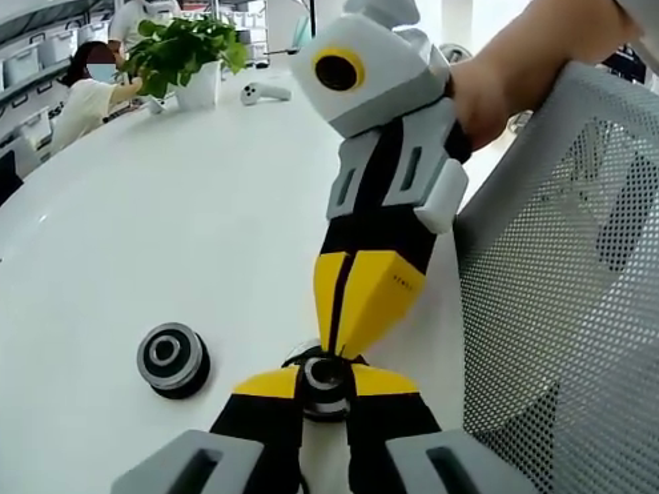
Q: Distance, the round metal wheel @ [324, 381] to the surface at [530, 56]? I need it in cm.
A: 26.1 centimetres
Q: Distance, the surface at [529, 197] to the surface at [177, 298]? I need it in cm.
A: 27.3 centimetres
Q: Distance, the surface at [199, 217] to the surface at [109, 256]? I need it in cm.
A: 10.2 centimetres
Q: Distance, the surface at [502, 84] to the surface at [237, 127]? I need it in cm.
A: 44.8 centimetres
